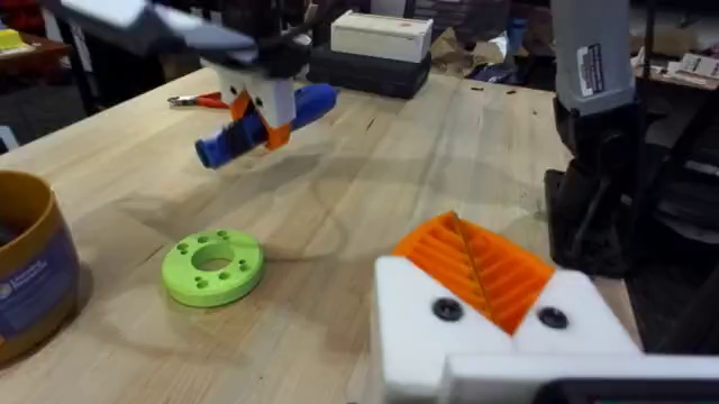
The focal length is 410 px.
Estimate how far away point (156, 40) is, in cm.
29.5
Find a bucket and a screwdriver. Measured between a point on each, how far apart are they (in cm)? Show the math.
Bucket: pixel (30, 275), depth ≈ 28.3 cm
Screwdriver: pixel (261, 125), depth ≈ 45.7 cm
Difference in the image plane ≈ 18.3 cm
Depth difference = 45.7 - 28.3 = 17.4 cm
Distance = √(difference in the image plane² + depth difference²) = √(18.3² + 17.4²) = 25.3 cm
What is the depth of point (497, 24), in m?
1.694
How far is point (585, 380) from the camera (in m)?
0.084
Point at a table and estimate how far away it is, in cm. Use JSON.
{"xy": [371, 168], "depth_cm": 56.8}
